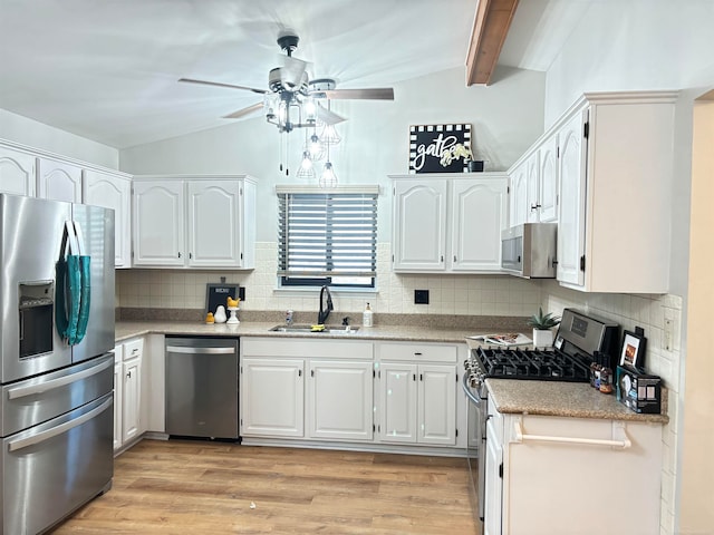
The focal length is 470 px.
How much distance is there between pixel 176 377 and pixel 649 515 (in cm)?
316

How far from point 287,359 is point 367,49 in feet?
7.60

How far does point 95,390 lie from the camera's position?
2.82 m

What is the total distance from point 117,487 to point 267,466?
963 mm

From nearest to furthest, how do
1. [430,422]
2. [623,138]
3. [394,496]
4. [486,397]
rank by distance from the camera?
1. [623,138]
2. [486,397]
3. [394,496]
4. [430,422]

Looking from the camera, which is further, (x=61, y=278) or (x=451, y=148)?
(x=451, y=148)

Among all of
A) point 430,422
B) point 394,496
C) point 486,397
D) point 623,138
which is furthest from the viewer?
point 430,422

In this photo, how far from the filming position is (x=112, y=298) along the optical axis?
2.97m

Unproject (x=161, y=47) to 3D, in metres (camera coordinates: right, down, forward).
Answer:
(-1.09, -1.23, 2.63)

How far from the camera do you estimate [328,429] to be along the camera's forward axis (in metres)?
3.64

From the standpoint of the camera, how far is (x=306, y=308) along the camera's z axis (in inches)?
167

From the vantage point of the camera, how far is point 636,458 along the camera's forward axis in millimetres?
1964

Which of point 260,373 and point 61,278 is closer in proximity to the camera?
point 61,278

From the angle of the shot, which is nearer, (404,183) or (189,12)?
(189,12)

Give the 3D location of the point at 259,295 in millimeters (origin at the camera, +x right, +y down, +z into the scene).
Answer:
(-884, 257, 4285)

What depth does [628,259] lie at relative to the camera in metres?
2.01

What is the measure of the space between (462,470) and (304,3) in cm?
311

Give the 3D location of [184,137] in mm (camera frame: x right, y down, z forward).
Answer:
(-1564, -1180, 4297)

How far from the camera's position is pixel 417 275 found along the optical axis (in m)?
4.10

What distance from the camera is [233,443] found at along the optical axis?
3.75 m

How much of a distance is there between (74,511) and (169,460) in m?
0.80

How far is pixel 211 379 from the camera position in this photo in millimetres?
3688

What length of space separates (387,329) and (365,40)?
2.16 m
